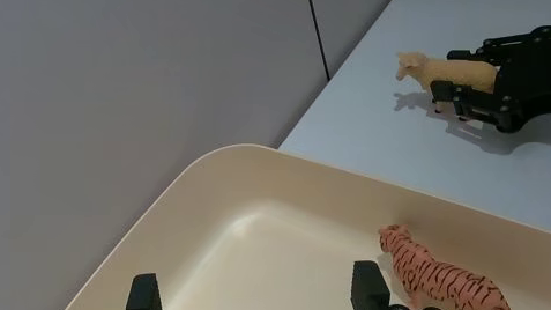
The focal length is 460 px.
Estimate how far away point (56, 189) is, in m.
0.289
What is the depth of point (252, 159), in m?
0.385
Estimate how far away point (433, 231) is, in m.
0.312
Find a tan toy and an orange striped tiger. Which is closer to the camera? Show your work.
Tan toy: pixel (461, 72), depth ≈ 38.9 cm
Orange striped tiger: pixel (475, 295), depth ≈ 27.8 cm
Depths: 27.8 < 38.9
Answer: orange striped tiger
